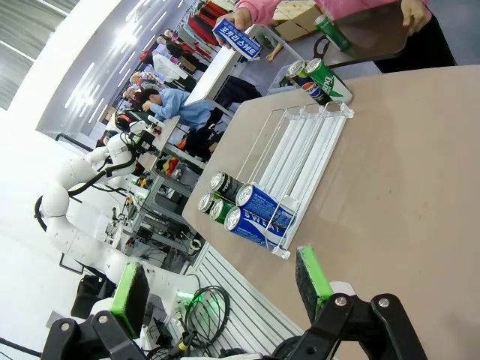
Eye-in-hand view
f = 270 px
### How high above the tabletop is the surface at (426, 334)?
Its height is 0.000 metres.

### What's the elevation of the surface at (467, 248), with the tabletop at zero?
Its height is 0.000 metres.

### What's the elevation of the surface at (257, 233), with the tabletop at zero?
It's 0.087 metres up.

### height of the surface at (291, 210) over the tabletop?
Its height is 0.023 metres.

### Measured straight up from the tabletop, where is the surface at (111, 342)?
Its height is 0.387 metres.

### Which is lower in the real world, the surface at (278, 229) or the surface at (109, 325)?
The surface at (278, 229) is lower.

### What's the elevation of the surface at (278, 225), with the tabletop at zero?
It's 0.043 metres up.

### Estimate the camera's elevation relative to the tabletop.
The camera is at 0.413 metres.

